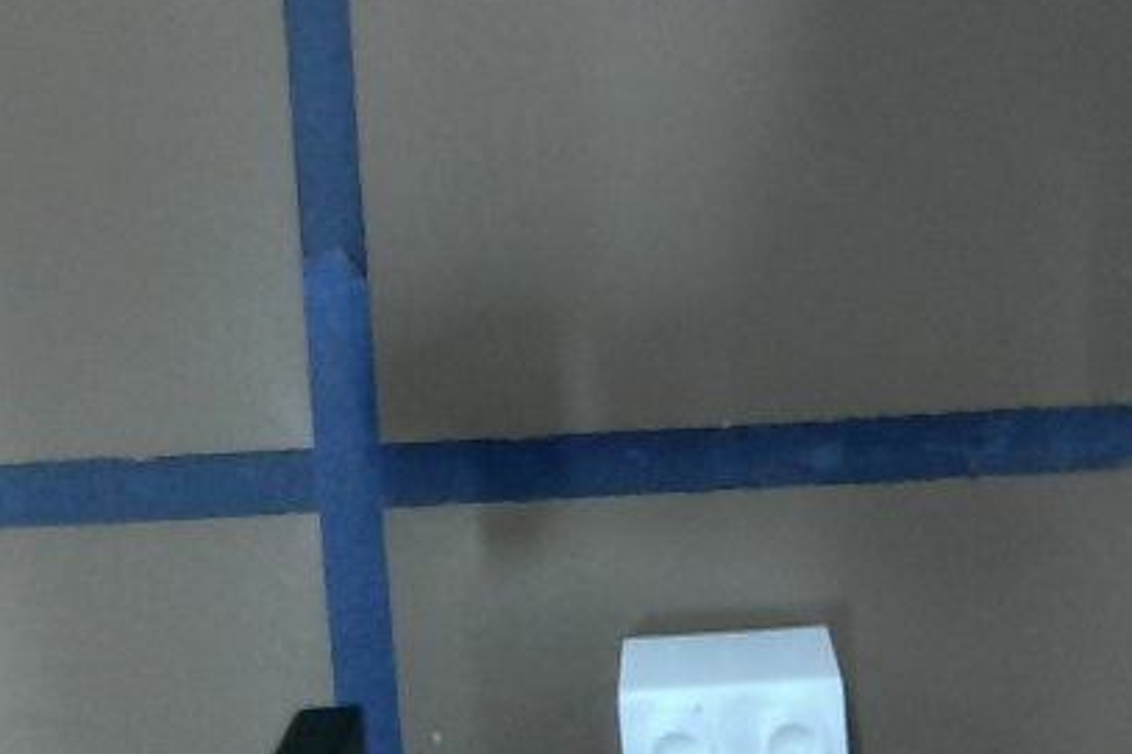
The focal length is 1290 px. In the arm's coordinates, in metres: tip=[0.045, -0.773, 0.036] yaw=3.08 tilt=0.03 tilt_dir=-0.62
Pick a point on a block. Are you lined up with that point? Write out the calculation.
Block: pixel (735, 744)
Where the gripper would land: (753, 612)
Offset right in the image ≈ -0.003 m
Offset up in the image ≈ -0.015 m
Image right, in the arm's axes = (cos(yaw), sin(yaw)) = (cos(3.08), sin(3.08)) = (-0.998, 0.062)
Image up, in the arm's axes = (-sin(yaw), cos(yaw)) = (-0.062, -0.998)
Move = offset right × image right + offset up × image up = -0.003 × (-0.998, 0.062) + (-0.015) × (-0.062, -0.998) = (0.004, 0.015) m
New position = tip + move = (0.045, -0.773) + (0.004, 0.015) = (0.049, -0.758) m
Length of the move = √(0.004² + 0.015²) = 0.016 m
Lined up (within 0.02 m)? 0.016 < 0.02, so yes
